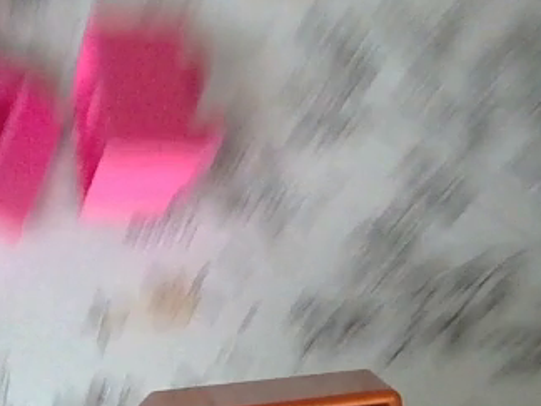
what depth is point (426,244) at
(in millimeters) The camera is separated from point (426,244) by 144 mm.
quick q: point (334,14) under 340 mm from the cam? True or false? True.
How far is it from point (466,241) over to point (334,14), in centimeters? From point (466,241) to point (334,14) it is 6 cm.
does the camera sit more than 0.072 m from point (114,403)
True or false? True.
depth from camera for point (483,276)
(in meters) The distance from the camera to point (483,276) is 0.14 m.
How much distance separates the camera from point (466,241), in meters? In camera coordinates, point (466,241) has a depth of 0.14 m.
